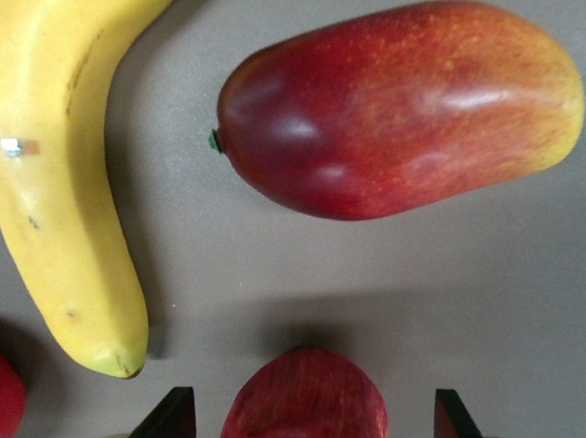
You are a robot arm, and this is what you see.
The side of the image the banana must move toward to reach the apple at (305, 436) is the right.
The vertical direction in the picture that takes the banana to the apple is down.
